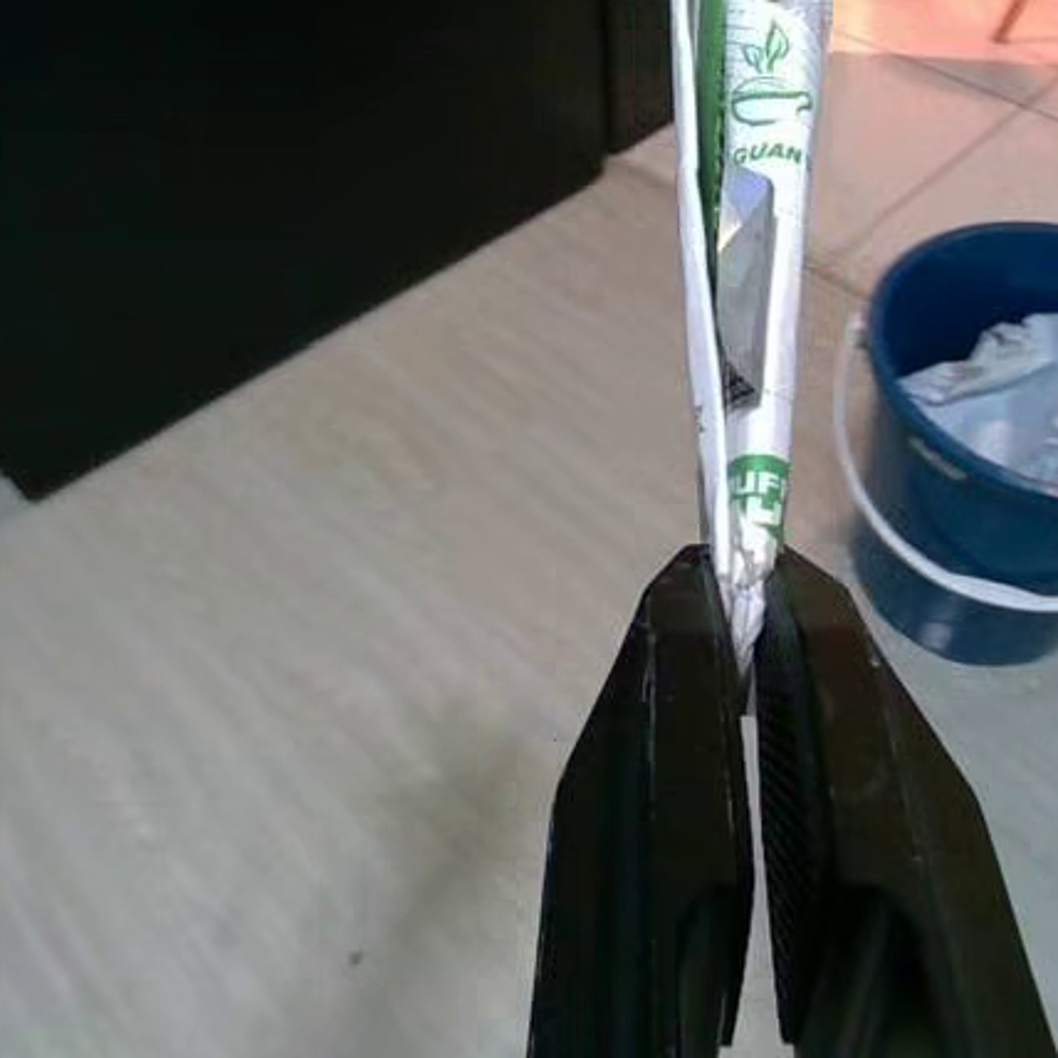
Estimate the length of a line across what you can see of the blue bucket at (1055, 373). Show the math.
Physical size ≈ 35.4 cm
Edges: (1055, 226), (1055, 643)
Apparent size = 643 − 226 = 417 px
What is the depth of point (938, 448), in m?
0.70
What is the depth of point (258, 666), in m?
0.93
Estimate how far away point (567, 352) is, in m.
1.18
